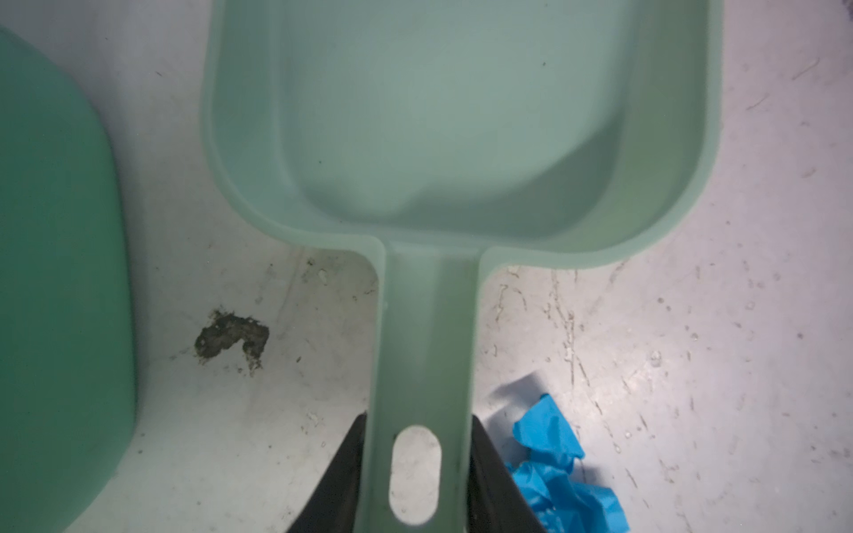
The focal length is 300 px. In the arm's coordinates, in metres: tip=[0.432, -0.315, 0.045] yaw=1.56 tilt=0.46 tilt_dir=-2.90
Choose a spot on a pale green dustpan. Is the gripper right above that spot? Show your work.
Pale green dustpan: pixel (448, 137)
Spot straight below the gripper: (423, 401)
Offset right in the image ≈ 0.009 m
Offset up in the image ≈ 0.092 m
Image right, in the arm's axes = (cos(yaw), sin(yaw)) = (cos(1.56), sin(1.56)) = (0.011, 1.000)
Image up, in the arm's axes = (-sin(yaw), cos(yaw)) = (-1.000, 0.011)
Move = offset right × image right + offset up × image up = 0.009 × (0.011, 1.000) + 0.092 × (-1.000, 0.011) = (-0.092, 0.010) m
Target = tip + move = (0.432, -0.315) + (-0.092, 0.010) = (0.340, -0.305) m
Length of the move = √((-0.092)² + 0.010²) = 0.093 m
Lined up (within 0.02 m)? 0.093 ≥ 0.02, so no
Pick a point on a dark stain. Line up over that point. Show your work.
Dark stain: pixel (232, 328)
Spot straight below the gripper: (423, 401)
Offset right in the image ≈ -0.077 m
Offset up in the image ≈ 0.025 m
Image right, in the arm's axes = (cos(yaw), sin(yaw)) = (cos(1.56), sin(1.56)) = (0.011, 1.000)
Image up, in the arm's axes = (-sin(yaw), cos(yaw)) = (-1.000, 0.011)
Move = offset right × image right + offset up × image up = -0.077 × (0.011, 1.000) + 0.025 × (-1.000, 0.011) = (-0.026, -0.077) m
Target = tip + move = (0.432, -0.315) + (-0.026, -0.077) = (0.406, -0.392) m
Length of the move = √((-0.026)² + (-0.077)²) = 0.081 m
Already lined up (within 0.02 m)? 0.081 ≥ 0.02, so no
